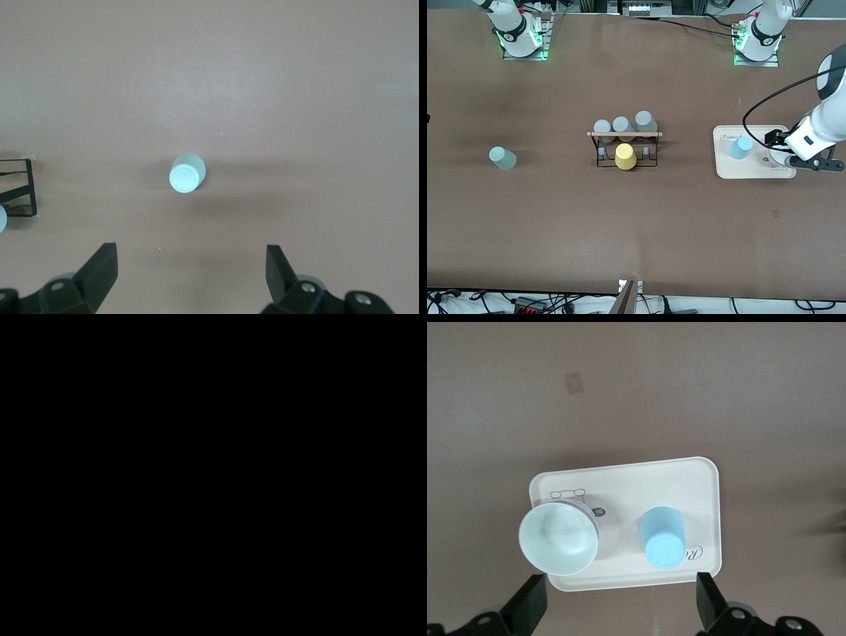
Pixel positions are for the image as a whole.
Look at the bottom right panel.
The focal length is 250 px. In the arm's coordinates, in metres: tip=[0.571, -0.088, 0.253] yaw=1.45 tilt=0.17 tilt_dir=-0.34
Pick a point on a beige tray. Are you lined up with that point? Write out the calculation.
Beige tray: pixel (643, 478)
Where the gripper would land: (638, 480)
Error right in the picture: about 0.009 m
Error up in the picture: about 0.003 m
Picture right, in the arm's axes = (cos(yaw), sin(yaw)) = (cos(1.45), sin(1.45)) = (0.121, 0.993)
Picture up, in the arm's axes = (-sin(yaw), cos(yaw)) = (-0.993, 0.121)
Move = error right * picture right + error up * picture up = 0.009 * (0.121, 0.993) + 0.003 * (-0.993, 0.121) = (-0.002, 0.009) m
New position = tip + move = (0.571, -0.088) + (-0.002, 0.009) = (0.569, -0.079) m
Length of the move = sqrt((-0.002)^2 + 0.009^2) = 0.009 m
Lined up (within 0.02 m)? 0.009 < 0.02, so yes
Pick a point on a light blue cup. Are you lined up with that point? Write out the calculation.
Light blue cup: pixel (663, 537)
Where the gripper would land: (638, 480)
Error right in the picture: about 0.037 m
Error up in the picture: about -0.058 m
Picture right, in the arm's axes = (cos(yaw), sin(yaw)) = (cos(1.45), sin(1.45)) = (0.121, 0.993)
Picture up, in the arm's axes = (-sin(yaw), cos(yaw)) = (-0.993, 0.121)
Move = error right * picture right + error up * picture up = 0.037 * (0.121, 0.993) + (-0.058) * (-0.993, 0.121) = (0.062, 0.030) m
New position = tip + move = (0.571, -0.088) + (0.062, 0.030) = (0.633, -0.058) m
Length of the move = sqrt(0.062^2 + 0.030^2) = 0.069 m
Lined up (within 0.02 m)? 0.069 >= 0.02, so no
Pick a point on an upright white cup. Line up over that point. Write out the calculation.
Upright white cup: pixel (558, 538)
Where the gripper would land: (638, 480)
Error right in the picture: about -0.133 m
Error up in the picture: about -0.094 m
Picture right, in the arm's axes = (cos(yaw), sin(yaw)) = (cos(1.45), sin(1.45)) = (0.121, 0.993)
Picture up, in the arm's axes = (-sin(yaw), cos(yaw)) = (-0.993, 0.121)
Move = error right * picture right + error up * picture up = -0.133 * (0.121, 0.993) + (-0.094) * (-0.993, 0.121) = (0.077, -0.143) m
New position = tip + move = (0.571, -0.088) + (0.077, -0.143) = (0.648, -0.231) m
Length of the move = sqrt(0.077^2 + (-0.143)^2) = 0.162 m
Lined up to begin with (within 0.02 m)? 0.162 >= 0.02, so no
